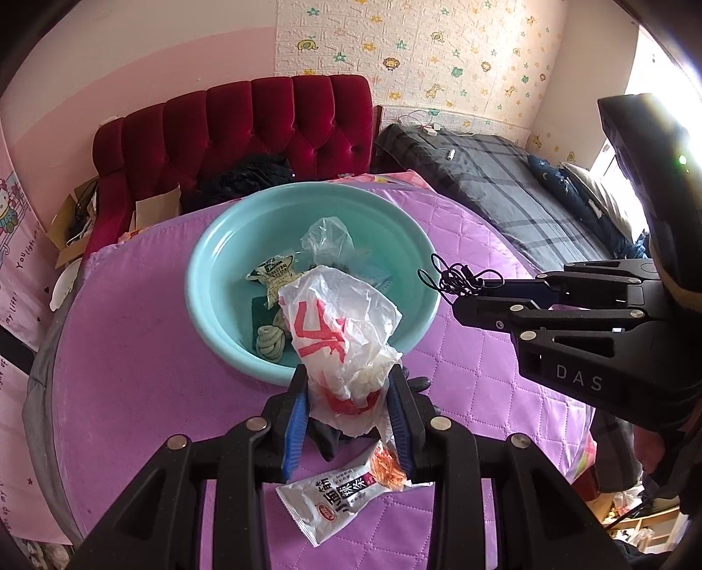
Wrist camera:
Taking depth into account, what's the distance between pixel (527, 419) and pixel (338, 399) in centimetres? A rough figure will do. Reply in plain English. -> They're about 32 centimeters apart.
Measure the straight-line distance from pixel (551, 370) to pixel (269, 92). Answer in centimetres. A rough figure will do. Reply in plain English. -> About 120 centimeters, straight-line.
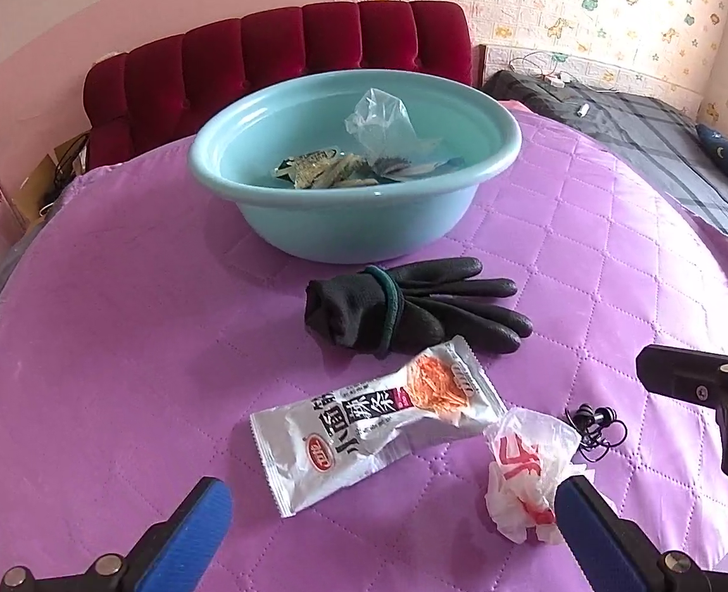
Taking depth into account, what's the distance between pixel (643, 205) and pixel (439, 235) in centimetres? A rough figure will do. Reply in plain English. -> They're about 28 centimeters apart.
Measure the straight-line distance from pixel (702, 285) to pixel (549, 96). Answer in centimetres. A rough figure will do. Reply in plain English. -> About 114 centimeters, straight-line.
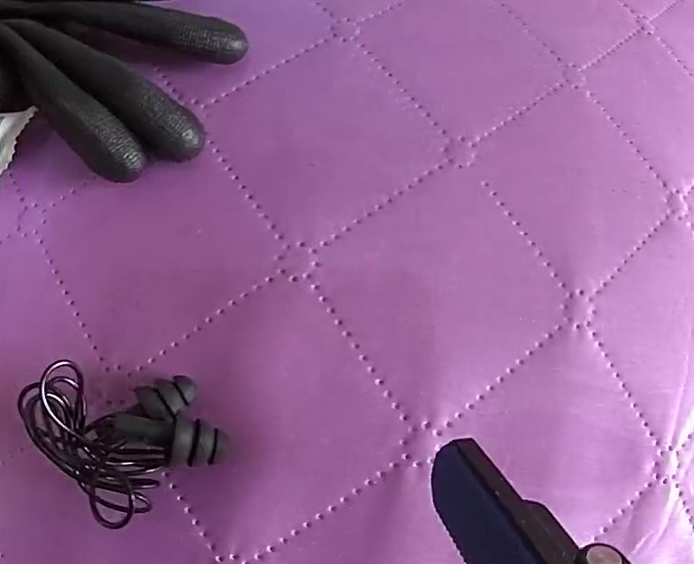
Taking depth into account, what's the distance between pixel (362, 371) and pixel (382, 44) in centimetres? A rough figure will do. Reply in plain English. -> They're about 11 centimeters apart.
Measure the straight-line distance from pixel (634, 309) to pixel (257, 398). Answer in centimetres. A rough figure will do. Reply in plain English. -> About 12 centimeters, straight-line.
